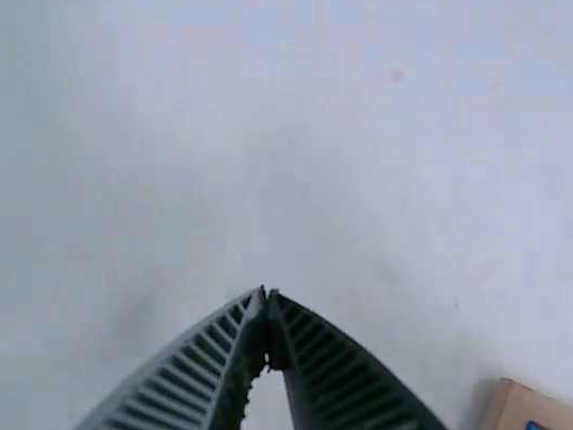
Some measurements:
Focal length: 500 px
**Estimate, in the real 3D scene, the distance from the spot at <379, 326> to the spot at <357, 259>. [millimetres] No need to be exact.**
about 22 mm

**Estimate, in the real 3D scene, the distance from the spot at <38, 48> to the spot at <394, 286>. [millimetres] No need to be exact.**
about 135 mm

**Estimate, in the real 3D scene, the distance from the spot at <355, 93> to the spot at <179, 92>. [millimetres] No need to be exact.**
about 58 mm

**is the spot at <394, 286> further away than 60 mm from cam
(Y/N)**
Y

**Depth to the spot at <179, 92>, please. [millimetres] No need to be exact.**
about 159 mm

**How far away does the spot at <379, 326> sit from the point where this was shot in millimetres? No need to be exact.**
about 156 mm

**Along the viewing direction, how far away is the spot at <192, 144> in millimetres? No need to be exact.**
about 157 mm

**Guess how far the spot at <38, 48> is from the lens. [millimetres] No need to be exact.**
about 156 mm

